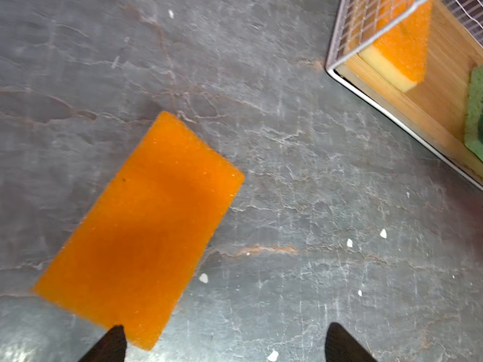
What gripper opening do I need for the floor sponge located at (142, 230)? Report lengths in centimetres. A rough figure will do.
around 7 centimetres
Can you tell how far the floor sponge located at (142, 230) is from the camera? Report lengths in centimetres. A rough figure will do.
around 14 centimetres
